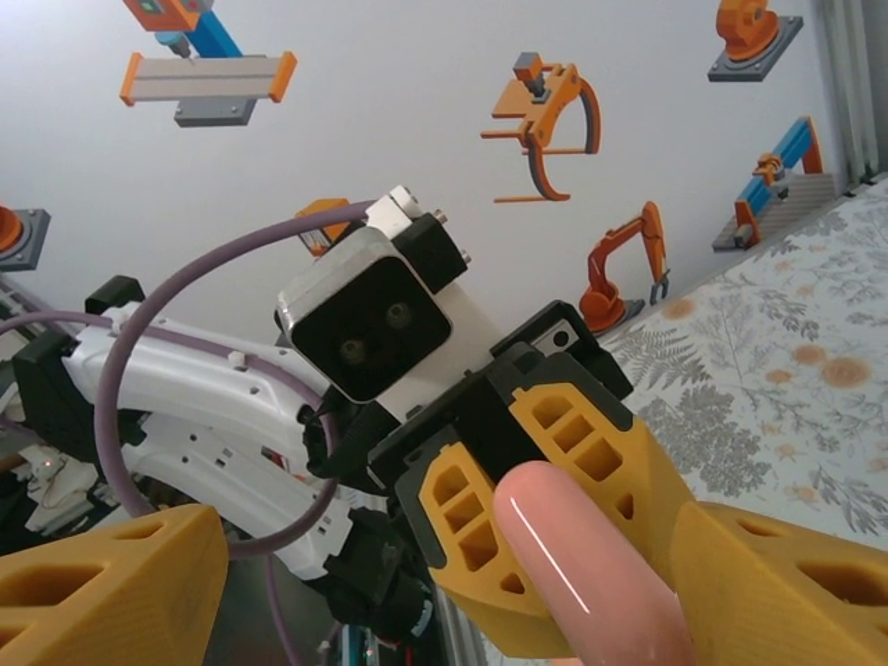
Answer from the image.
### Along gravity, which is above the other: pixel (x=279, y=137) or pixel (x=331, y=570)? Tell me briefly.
It's pixel (x=279, y=137).

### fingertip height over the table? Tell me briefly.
I'd estimate 40.3 cm.

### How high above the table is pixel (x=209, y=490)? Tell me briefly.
Its height is 27.1 cm.

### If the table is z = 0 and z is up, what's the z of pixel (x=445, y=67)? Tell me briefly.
It's 39.4 cm up.

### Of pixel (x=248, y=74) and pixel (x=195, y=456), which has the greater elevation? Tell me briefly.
It's pixel (x=248, y=74).

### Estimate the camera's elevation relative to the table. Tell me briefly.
The camera is at 47.3 cm.

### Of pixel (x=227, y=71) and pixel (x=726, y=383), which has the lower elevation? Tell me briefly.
It's pixel (x=726, y=383).

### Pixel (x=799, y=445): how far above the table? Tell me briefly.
Its height is 0.0 cm.

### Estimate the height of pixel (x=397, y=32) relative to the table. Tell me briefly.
It's 45.2 cm up.

